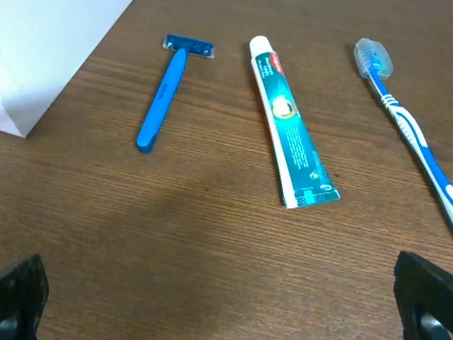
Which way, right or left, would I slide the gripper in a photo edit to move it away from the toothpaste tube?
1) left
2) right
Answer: 1) left
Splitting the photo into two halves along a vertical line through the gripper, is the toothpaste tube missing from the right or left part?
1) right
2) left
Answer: 2) left
